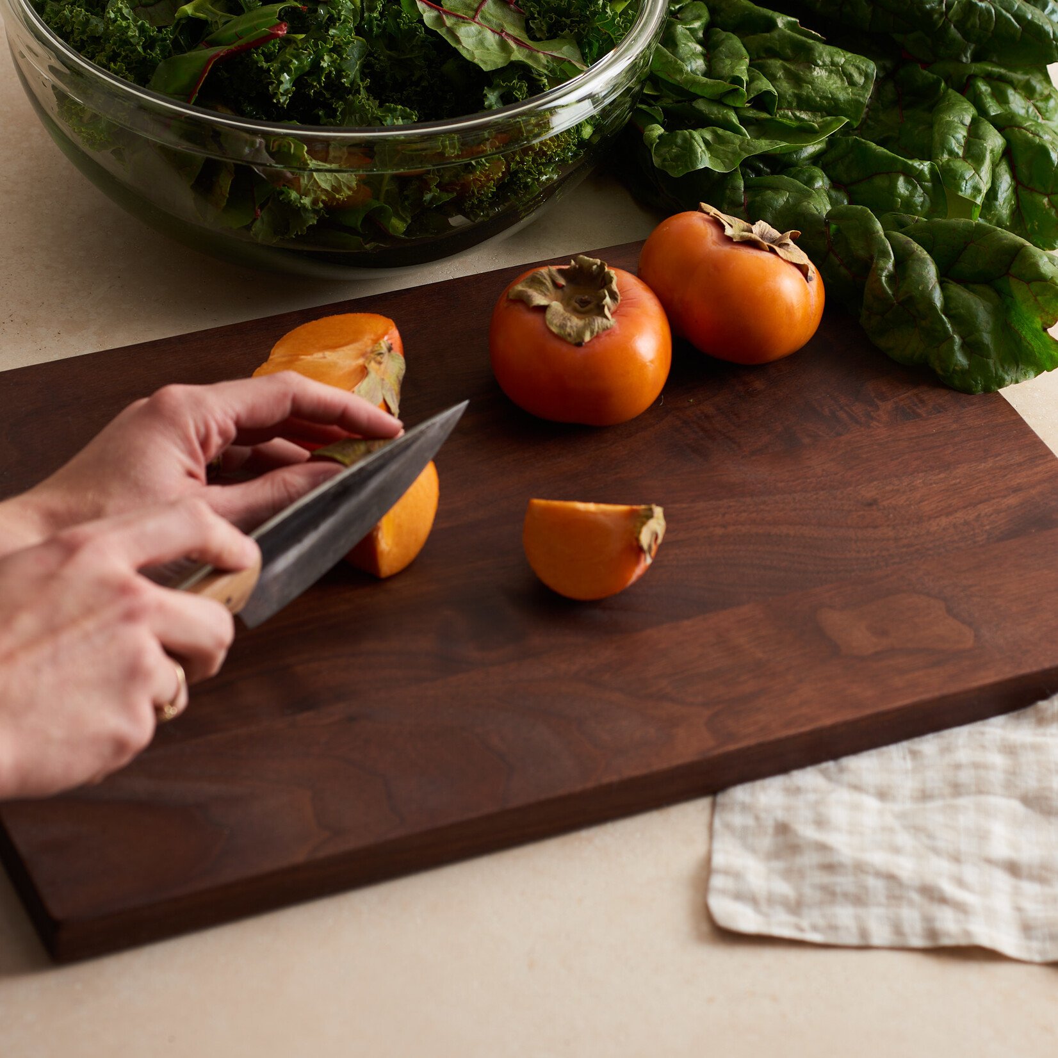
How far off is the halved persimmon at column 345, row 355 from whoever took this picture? 0.696m.
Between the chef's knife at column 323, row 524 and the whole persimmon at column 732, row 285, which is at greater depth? The whole persimmon.
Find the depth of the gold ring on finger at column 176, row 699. 0.569m.
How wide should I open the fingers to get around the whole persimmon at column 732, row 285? 0.083m.
